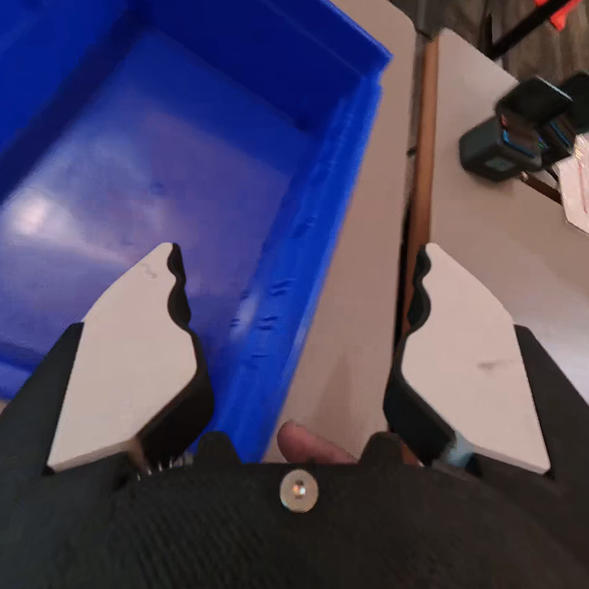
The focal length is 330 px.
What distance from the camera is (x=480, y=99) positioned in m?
0.412

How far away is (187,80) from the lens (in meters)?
0.261

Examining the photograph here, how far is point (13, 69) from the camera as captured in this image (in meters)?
0.184

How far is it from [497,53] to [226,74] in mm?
2183

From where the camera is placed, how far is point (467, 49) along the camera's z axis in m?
0.416

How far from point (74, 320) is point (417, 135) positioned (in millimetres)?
398

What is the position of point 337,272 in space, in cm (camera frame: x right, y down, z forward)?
(4.0, -2.3, 30.3)

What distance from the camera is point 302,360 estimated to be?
0.278m

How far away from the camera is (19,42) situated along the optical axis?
17.7 cm

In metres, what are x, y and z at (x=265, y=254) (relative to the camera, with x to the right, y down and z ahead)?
(-0.023, -0.035, 0.263)

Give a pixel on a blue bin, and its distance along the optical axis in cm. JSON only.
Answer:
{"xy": [288, 250], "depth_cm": 22.6}

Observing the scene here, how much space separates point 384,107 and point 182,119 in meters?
0.232

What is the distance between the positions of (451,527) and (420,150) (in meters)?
0.402

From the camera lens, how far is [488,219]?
0.384 meters

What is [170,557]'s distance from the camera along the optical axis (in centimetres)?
4.8
